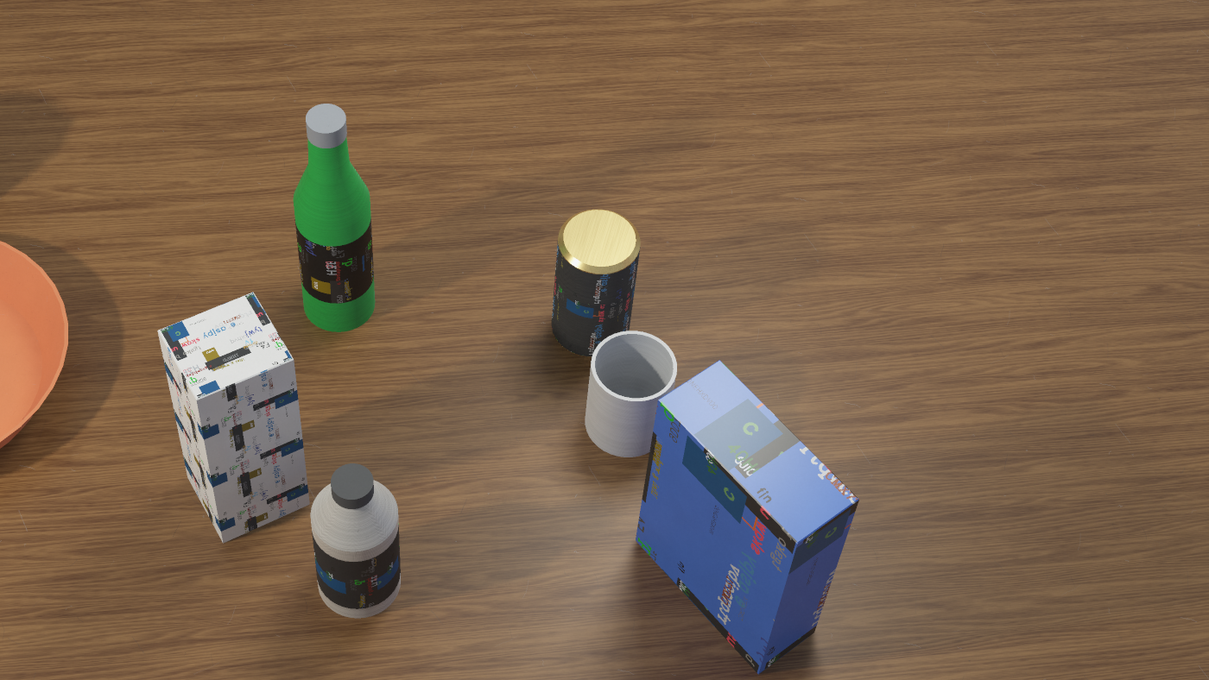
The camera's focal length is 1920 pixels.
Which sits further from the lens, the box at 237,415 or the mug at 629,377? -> The mug
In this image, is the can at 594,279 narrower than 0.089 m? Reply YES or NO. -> YES
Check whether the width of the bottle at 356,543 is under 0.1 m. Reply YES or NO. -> YES
